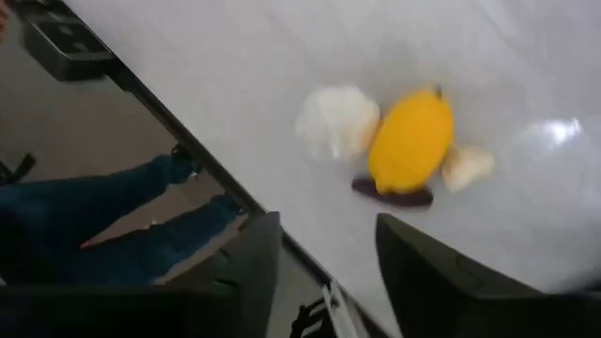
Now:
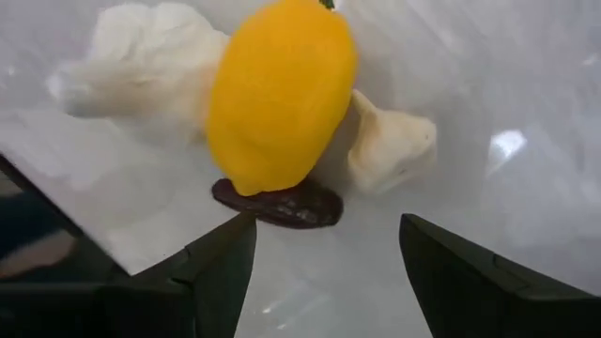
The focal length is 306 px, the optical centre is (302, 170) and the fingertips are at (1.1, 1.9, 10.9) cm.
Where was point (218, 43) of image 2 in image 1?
[372, 108]
